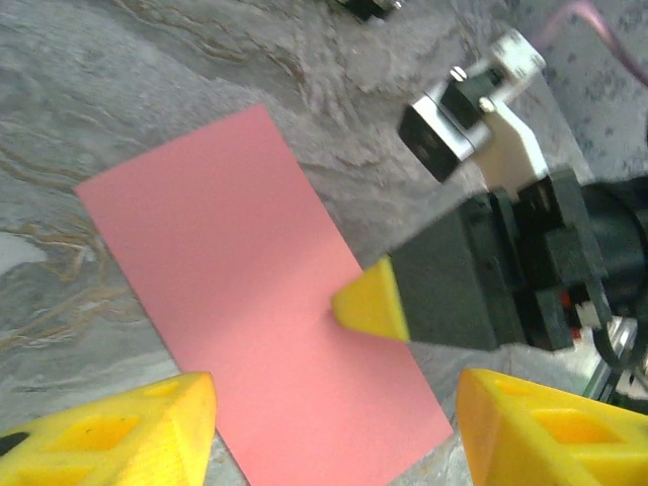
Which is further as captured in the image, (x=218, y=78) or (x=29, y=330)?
(x=218, y=78)

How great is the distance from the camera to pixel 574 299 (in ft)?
0.49

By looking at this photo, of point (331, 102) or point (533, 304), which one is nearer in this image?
point (533, 304)

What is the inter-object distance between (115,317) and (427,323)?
0.14 metres

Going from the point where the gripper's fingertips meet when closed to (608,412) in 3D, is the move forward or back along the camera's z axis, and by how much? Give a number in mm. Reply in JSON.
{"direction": "back", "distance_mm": 25}

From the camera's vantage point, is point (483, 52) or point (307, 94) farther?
point (483, 52)

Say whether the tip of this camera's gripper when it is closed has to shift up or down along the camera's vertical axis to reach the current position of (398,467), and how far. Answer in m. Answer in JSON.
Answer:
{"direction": "down", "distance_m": 0.092}

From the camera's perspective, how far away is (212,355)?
0.19 m

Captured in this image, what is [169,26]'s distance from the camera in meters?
0.23

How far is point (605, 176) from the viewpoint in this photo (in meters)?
0.56

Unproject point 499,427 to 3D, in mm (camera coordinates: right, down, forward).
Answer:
(31, 33, 71)

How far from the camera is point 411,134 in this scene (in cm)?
21.0

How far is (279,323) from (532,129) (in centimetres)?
39.2

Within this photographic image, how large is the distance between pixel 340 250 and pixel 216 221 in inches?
2.98

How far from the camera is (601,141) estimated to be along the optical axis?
0.55m

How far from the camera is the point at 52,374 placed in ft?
0.52

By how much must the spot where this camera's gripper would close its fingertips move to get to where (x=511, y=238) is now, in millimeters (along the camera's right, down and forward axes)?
(73, -37, 68)

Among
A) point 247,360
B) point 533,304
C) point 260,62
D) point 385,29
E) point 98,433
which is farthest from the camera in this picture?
point 385,29

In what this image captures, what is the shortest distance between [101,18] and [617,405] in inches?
19.45

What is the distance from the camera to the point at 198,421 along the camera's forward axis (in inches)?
3.27

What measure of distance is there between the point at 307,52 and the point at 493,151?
6.59 inches

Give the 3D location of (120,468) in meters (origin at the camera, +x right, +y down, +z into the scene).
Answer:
(-0.029, 0.032, 0.055)

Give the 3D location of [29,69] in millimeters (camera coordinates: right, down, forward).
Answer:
(-140, -82, 184)

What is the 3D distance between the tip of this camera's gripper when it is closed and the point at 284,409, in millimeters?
124

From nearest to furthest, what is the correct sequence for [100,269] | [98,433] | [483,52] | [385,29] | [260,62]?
1. [98,433]
2. [100,269]
3. [260,62]
4. [385,29]
5. [483,52]

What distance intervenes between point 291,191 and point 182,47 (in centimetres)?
10.6

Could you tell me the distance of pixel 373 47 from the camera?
1.086 ft
